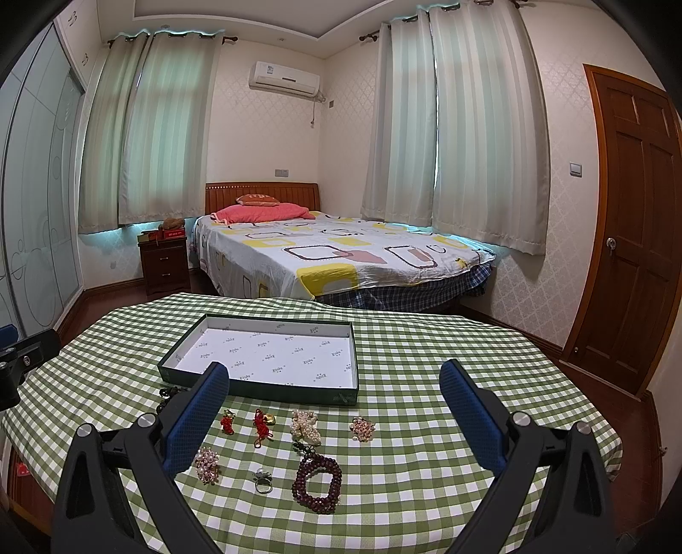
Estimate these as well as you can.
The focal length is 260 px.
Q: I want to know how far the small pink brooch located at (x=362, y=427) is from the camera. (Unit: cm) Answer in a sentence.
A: From where the picture was taken, the small pink brooch located at (x=362, y=427) is about 31.5 centimetres away.
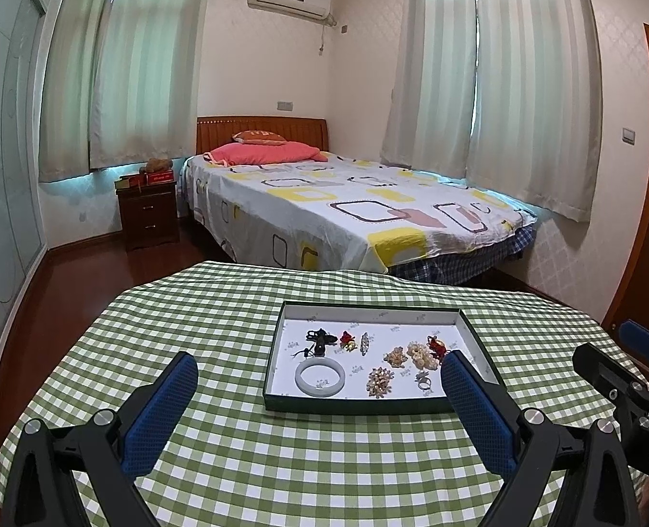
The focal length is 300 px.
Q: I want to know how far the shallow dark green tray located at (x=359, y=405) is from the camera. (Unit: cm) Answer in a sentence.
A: From where the picture was taken, the shallow dark green tray located at (x=359, y=405) is about 32.5 centimetres away.
